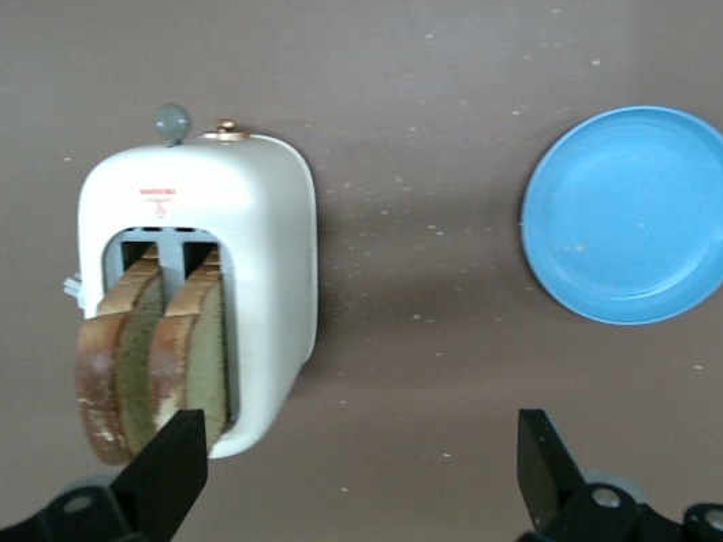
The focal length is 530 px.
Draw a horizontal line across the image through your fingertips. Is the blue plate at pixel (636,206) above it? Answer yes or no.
yes

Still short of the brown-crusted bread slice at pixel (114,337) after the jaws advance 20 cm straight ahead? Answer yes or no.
no

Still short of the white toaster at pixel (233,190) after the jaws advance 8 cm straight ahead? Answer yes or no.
yes

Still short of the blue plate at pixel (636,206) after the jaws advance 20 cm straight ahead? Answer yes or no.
yes

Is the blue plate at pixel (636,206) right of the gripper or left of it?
right

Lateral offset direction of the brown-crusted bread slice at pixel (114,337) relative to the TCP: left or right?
left

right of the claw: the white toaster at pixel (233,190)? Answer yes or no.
no

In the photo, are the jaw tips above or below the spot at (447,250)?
below

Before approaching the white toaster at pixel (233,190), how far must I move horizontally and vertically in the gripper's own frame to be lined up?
9.4 cm to the left and 6.6 cm up

